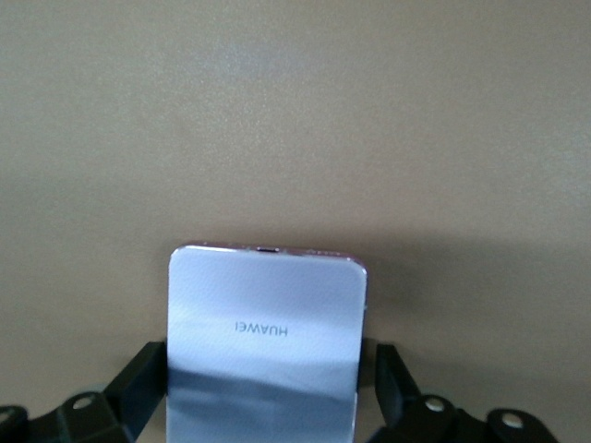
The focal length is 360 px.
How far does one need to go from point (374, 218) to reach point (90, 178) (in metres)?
0.118

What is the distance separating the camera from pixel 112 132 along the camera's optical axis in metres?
0.145

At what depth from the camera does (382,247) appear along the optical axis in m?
0.144

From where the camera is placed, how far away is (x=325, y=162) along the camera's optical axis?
0.142 meters

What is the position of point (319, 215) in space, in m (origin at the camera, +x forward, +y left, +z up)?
(0.144, -0.009, 0.003)

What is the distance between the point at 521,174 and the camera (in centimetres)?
13.9

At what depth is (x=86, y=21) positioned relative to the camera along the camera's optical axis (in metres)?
0.141

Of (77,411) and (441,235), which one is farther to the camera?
(441,235)

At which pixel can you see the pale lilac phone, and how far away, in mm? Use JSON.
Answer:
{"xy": [265, 341], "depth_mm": 134}

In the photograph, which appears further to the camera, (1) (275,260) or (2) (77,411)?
(1) (275,260)

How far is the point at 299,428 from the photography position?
0.446ft

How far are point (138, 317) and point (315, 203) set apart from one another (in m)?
0.090

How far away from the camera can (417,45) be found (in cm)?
13.6

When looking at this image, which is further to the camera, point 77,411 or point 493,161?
point 493,161

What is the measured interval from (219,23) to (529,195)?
13.9 cm

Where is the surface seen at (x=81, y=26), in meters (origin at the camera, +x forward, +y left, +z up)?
(0.141, 0.086, 0.079)

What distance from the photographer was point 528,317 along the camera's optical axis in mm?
144

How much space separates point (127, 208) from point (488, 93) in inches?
5.94
